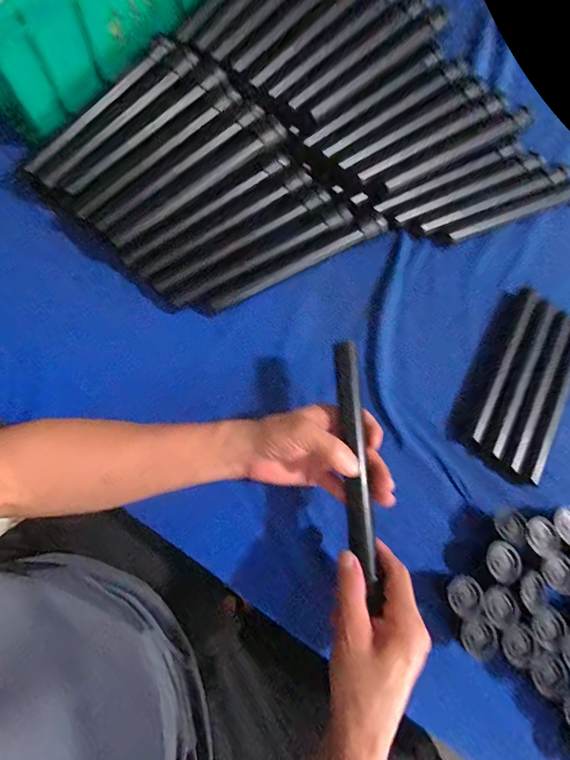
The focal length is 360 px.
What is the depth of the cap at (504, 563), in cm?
36.8
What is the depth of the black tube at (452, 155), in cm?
48.8
